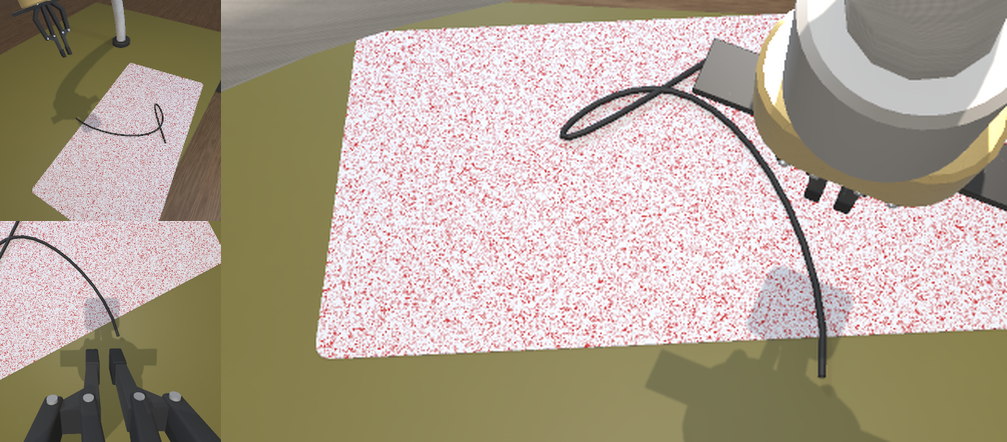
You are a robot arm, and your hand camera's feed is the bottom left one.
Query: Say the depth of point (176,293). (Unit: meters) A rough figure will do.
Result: 0.37 meters
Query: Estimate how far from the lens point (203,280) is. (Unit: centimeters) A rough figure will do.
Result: 37 centimeters
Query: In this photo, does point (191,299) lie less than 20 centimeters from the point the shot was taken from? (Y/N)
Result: N
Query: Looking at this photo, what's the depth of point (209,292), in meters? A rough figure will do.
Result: 0.37 meters
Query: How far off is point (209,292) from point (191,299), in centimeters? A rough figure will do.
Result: 4 centimeters
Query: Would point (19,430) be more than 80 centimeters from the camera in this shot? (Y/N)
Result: N
